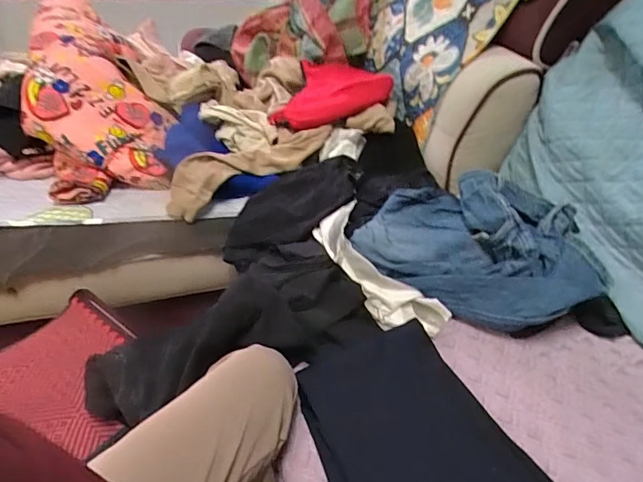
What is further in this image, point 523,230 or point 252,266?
point 252,266

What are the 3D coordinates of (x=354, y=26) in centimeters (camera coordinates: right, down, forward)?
(9.5, -61.1, 121.3)

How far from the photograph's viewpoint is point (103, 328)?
76.0cm

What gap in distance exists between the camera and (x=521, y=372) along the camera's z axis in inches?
24.15

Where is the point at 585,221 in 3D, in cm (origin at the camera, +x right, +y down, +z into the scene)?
(47.1, -3.6, 75.9)

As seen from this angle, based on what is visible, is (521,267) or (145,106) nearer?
(521,267)

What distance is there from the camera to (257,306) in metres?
0.656

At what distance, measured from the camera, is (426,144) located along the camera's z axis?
3.312ft

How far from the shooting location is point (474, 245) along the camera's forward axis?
26.98 inches

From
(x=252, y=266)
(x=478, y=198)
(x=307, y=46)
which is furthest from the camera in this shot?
(x=307, y=46)

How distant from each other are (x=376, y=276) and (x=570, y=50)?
606 mm

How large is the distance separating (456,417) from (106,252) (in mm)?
720

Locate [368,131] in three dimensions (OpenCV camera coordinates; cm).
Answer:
(11.8, -27.3, 106.0)

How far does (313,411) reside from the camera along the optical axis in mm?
563

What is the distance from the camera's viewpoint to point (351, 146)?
1.015 m

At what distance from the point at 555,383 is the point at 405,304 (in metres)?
0.233

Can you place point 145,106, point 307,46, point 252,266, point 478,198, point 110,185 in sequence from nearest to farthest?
1. point 478,198
2. point 252,266
3. point 110,185
4. point 145,106
5. point 307,46

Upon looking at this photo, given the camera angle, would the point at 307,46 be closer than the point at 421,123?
No

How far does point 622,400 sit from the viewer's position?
58.3 centimetres

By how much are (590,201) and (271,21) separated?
1135 millimetres

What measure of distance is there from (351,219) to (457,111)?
1.182 ft

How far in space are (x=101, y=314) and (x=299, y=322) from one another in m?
0.404

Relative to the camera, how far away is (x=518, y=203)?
724mm
